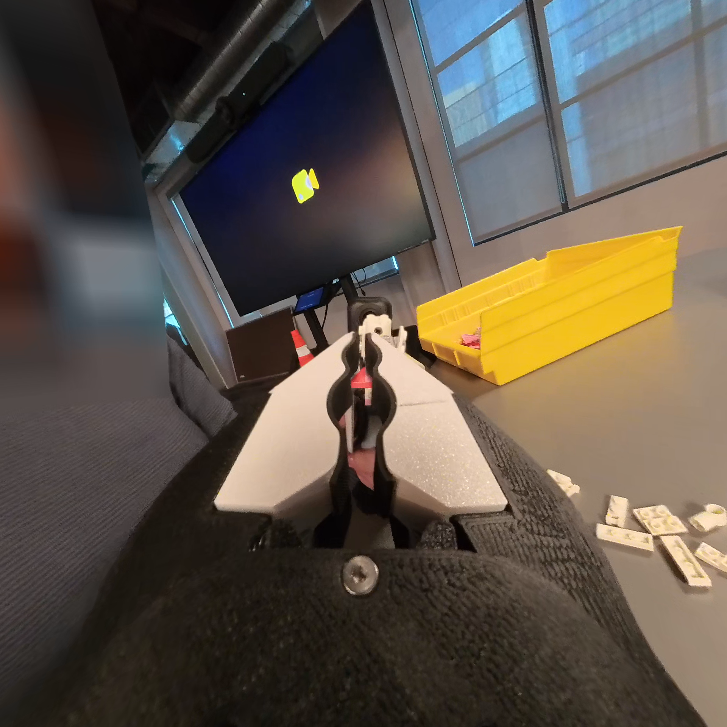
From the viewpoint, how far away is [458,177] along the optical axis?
2.641 metres

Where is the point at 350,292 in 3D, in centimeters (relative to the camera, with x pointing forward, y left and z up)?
(190.6, 7.9, 44.1)

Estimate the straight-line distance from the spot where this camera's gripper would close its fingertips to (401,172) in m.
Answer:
1.548

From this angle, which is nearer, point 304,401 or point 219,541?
point 219,541

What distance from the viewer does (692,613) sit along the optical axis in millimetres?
136

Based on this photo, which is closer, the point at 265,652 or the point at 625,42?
the point at 265,652

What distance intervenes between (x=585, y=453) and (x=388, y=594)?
0.260m

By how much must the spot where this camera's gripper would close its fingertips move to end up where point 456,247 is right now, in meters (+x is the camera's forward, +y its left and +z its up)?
(2.649, -0.854, 1.053)

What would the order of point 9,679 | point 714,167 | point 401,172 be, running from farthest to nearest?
point 714,167 > point 401,172 > point 9,679

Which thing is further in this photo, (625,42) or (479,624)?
(625,42)

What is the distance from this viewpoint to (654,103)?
1993mm

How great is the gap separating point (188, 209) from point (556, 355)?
2577 mm

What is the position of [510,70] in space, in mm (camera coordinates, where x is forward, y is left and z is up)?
(2239, -1077, 2147)

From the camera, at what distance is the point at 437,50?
7.802 feet

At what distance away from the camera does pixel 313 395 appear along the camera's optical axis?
0.314ft

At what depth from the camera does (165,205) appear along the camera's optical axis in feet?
12.494

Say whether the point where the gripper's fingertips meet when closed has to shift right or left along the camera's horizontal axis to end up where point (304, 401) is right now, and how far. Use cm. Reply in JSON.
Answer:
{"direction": "left", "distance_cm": 1.8}

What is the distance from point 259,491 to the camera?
0.221ft

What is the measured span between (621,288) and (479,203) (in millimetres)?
2697

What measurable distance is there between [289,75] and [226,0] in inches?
73.93

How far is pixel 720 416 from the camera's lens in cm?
22.6

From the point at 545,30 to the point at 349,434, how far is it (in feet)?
10.633

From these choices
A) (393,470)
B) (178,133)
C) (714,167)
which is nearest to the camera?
(393,470)

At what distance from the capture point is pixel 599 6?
6.367 feet

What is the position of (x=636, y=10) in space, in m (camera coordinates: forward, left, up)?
(1.883, -1.687, 2.180)

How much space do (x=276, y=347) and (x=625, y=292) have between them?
4.154 meters

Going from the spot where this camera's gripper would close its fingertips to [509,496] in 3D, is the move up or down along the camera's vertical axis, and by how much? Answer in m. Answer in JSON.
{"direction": "down", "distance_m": 0.042}
